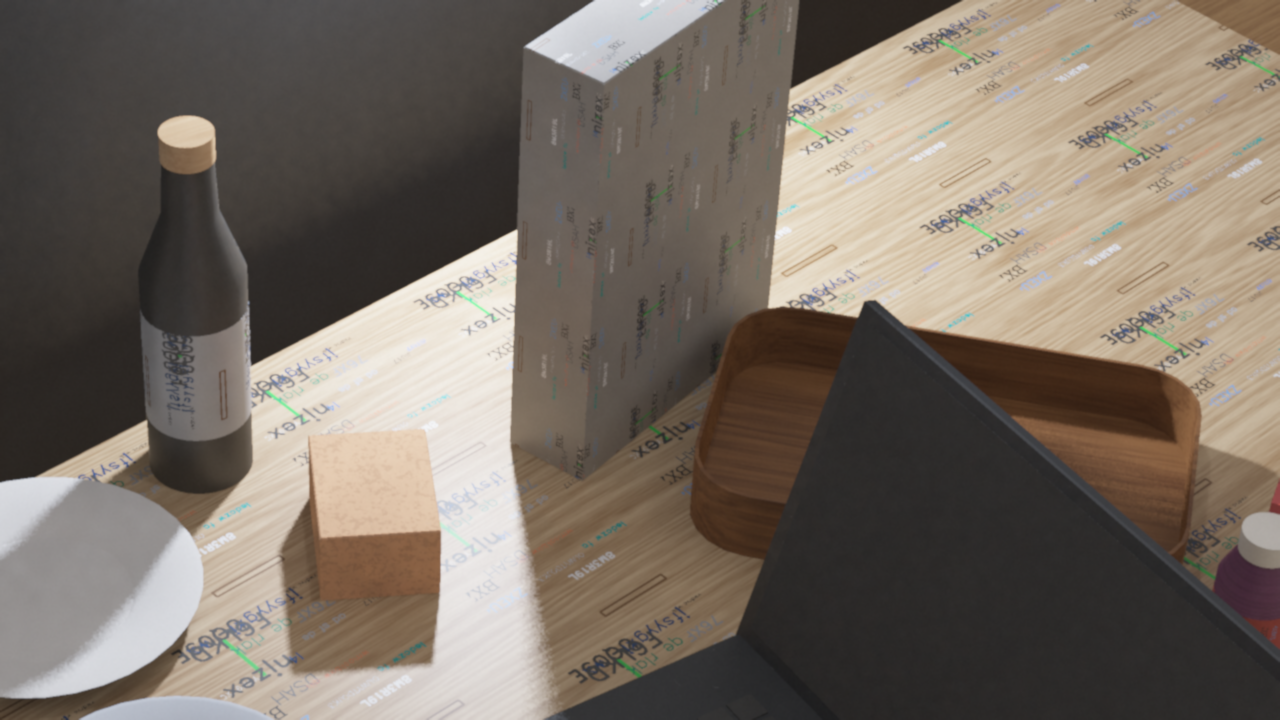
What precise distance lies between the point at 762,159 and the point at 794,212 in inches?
8.20

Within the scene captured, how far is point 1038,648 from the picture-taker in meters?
1.521

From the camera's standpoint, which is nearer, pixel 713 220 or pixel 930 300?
pixel 713 220

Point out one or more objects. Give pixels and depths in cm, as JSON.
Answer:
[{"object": "box", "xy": [641, 211], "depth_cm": 172.8}]

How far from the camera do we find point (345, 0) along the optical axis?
187.8 cm

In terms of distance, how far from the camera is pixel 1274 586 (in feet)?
5.386

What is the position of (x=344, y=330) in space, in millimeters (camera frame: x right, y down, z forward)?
(-182, -18, 1906)

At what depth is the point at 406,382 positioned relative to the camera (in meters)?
1.870

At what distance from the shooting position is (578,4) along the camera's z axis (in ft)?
6.699

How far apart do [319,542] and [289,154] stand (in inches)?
12.49

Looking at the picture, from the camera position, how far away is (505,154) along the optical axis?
6.774 feet

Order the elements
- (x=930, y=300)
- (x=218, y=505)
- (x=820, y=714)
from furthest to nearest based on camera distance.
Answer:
(x=930, y=300) → (x=218, y=505) → (x=820, y=714)

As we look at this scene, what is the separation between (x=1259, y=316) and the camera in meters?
1.967

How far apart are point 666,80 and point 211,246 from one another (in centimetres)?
26.4

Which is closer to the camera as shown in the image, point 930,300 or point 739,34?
point 739,34

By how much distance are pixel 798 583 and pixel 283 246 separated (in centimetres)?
46.7

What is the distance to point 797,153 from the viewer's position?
81.98 inches

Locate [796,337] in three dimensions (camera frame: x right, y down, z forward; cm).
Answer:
(9.5, -1.4, 188.7)
